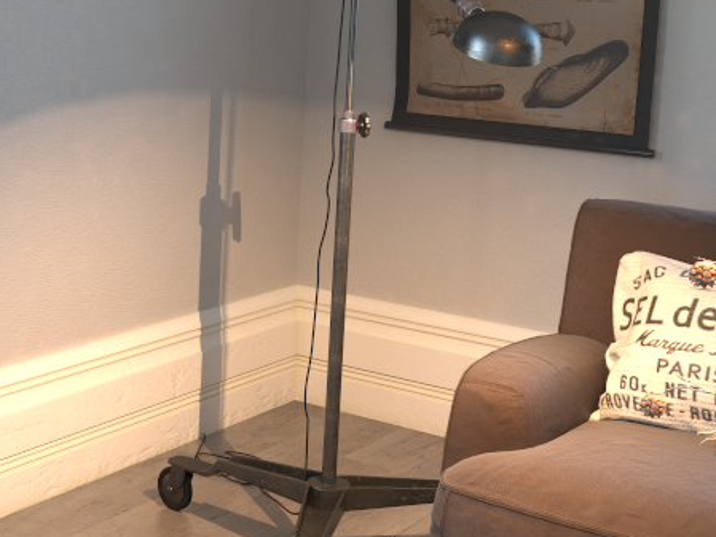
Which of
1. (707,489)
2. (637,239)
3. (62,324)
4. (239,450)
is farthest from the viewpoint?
(239,450)

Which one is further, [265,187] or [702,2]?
[265,187]

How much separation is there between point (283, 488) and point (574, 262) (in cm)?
84

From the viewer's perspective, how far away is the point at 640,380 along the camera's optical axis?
9.79ft

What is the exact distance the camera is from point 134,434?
12.3 feet

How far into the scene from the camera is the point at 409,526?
350 centimetres

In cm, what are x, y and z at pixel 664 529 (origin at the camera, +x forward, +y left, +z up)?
(254, -52, -44)

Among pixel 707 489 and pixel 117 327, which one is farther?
pixel 117 327

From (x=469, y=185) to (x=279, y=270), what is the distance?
0.66 metres

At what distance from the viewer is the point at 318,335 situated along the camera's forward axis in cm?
436

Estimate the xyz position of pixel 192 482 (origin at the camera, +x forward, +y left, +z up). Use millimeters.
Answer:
(3674, 429, -549)

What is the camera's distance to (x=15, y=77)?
126 inches

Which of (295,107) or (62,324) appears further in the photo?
(295,107)

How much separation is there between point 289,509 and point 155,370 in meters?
0.54

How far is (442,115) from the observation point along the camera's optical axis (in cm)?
404

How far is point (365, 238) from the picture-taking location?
4.27m

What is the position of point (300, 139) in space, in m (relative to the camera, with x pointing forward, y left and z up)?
(4.32, 0.18, 0.39)

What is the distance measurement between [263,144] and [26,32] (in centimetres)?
108

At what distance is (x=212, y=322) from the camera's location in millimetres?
4015

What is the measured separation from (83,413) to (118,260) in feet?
1.32

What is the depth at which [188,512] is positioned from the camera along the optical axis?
11.4ft

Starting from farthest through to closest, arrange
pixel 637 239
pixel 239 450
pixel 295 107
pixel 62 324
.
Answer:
1. pixel 295 107
2. pixel 239 450
3. pixel 62 324
4. pixel 637 239

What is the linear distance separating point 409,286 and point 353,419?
0.44 m
